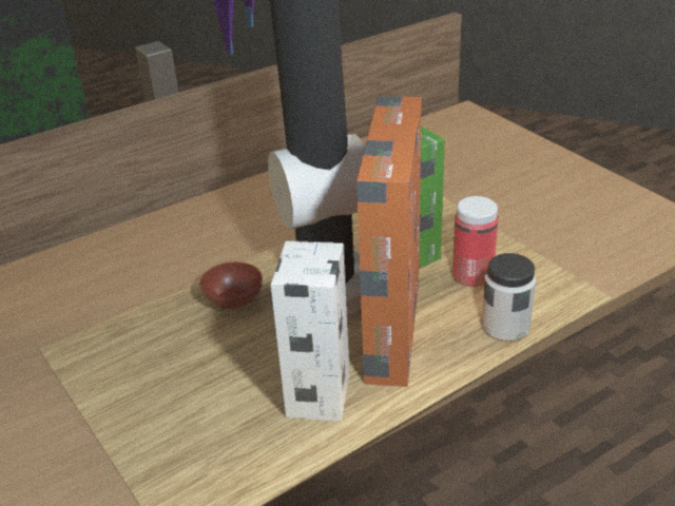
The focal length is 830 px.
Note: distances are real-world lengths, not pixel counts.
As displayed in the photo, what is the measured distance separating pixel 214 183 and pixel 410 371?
62.4cm

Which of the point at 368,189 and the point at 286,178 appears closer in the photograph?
the point at 368,189

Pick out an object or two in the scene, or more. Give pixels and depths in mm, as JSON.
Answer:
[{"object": "jar", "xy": [508, 296], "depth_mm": 1064}, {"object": "box", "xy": [312, 329], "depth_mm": 928}]

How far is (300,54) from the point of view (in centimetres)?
98.6

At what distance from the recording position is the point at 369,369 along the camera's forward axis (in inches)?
41.00

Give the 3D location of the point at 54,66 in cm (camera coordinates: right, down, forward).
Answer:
(-75.9, -49.9, 222.6)

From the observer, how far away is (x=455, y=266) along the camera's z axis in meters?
1.210

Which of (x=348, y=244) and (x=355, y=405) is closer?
(x=355, y=405)

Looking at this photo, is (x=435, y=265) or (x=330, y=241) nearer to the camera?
(x=330, y=241)

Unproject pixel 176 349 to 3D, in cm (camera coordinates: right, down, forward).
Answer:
(-21.9, 13.1, 113.0)

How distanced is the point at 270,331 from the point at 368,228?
298mm

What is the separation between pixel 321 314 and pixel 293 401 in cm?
14.3

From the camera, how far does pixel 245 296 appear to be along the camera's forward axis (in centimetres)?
116.2

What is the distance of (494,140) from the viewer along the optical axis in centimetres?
158.5

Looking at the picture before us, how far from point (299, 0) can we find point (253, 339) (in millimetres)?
455

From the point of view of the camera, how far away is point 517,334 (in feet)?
3.613

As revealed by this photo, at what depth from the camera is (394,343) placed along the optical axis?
3.314 feet

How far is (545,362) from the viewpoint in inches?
84.36
